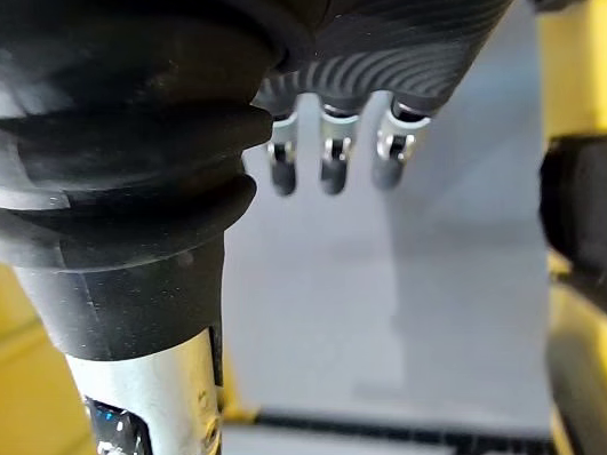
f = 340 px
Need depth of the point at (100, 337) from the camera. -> 7.4 centimeters
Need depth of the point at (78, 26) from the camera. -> 4.3 centimeters
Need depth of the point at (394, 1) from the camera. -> 7.0 centimeters
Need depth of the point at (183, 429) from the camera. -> 8.6 centimeters
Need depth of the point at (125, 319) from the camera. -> 7.3 centimeters
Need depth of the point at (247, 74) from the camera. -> 6.3 centimeters
